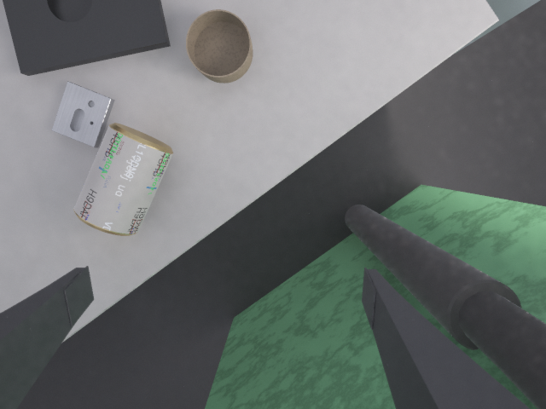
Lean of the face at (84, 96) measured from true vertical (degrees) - 89°
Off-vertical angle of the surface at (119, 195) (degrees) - 70°
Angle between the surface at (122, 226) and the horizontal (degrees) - 46°
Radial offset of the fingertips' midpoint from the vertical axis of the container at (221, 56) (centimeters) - 18.0 centimetres
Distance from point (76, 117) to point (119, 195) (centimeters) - 13.6 centimetres
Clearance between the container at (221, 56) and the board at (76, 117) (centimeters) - 10.8 centimetres
